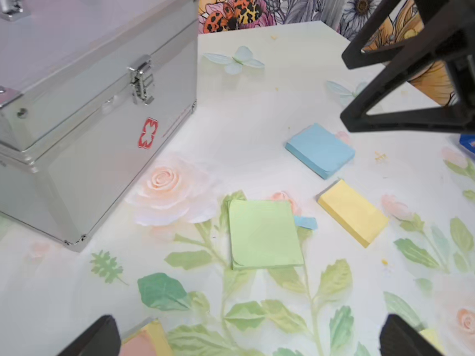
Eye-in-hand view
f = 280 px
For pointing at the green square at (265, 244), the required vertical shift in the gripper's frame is down.
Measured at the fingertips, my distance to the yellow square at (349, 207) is 28.9 centimetres.
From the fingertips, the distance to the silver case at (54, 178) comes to 19.2 centimetres.
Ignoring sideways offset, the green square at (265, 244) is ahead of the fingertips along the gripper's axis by 18.2 centimetres.
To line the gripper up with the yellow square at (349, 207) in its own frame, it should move 12.2 centimetres to the right and 11.1 centimetres down.
